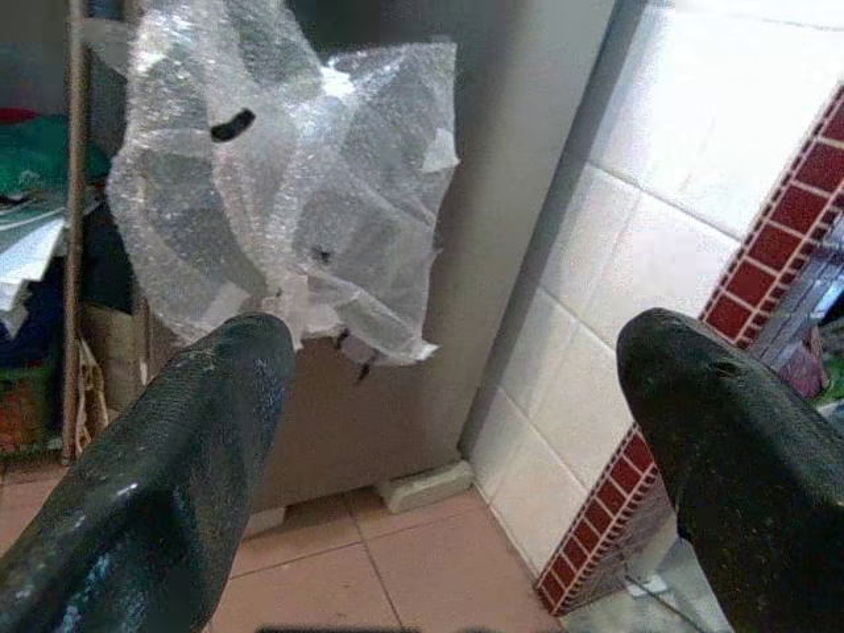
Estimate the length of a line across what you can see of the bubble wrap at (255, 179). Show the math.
Real size ≈ 35.3 cm
Edge pixels: (114, 158), (441, 207)
Apparent size = √((441 - 114)² + (207 - 158)²) = 331 px
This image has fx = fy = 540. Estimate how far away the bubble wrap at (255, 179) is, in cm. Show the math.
Depth = focal length · real size / apparent size = 540 · 35.3 / 331 = 57.6 cm
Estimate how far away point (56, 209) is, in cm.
76.8
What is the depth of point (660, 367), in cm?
8.8
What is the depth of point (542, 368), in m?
0.95
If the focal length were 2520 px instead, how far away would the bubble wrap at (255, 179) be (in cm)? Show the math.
Depth = focal length · real size / apparent size = 2520 · 35.3 / 331 = 268.7 cm
